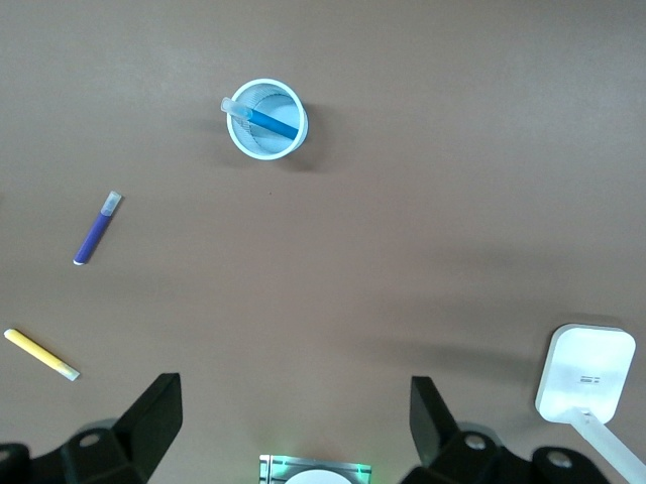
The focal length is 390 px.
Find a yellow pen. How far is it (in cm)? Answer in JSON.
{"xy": [12, 335], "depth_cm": 63.3}
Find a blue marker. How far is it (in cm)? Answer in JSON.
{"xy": [99, 226], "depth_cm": 57.9}
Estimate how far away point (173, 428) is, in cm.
14.2
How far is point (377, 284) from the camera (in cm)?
59.2
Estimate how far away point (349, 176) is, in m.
0.554
